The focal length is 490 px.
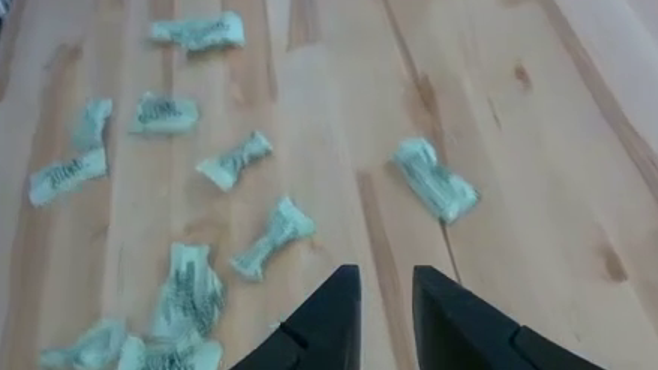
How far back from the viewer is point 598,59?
327 mm

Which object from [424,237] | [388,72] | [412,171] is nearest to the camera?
[424,237]

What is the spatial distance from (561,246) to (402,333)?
102 mm

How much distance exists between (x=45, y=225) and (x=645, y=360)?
0.388 meters

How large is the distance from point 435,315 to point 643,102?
29.2 cm

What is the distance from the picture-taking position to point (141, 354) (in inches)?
11.22

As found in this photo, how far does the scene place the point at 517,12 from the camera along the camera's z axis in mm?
366

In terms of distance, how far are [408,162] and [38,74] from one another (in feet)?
1.176

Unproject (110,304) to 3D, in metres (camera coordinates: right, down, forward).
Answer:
(-0.139, 0.077, 0.312)

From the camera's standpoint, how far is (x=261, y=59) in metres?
0.401

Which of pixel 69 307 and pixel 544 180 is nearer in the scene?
pixel 544 180

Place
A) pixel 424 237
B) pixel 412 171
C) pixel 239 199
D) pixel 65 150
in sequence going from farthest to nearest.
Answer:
1. pixel 65 150
2. pixel 239 199
3. pixel 412 171
4. pixel 424 237

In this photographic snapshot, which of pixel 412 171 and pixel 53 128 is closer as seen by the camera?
pixel 412 171

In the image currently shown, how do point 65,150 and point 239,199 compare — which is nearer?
point 239,199

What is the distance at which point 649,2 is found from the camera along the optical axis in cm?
34.4

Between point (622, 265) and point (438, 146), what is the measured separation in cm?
12.9

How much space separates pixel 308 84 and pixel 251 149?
7.1 cm

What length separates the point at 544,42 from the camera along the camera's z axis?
1.134 feet

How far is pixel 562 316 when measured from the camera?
9.74 inches

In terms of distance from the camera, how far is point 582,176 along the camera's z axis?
286 mm

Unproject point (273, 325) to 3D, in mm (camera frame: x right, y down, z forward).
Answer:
(-32, 82, 281)

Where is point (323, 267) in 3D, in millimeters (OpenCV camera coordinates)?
(-3, 50, 293)

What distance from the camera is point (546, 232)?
27.3cm
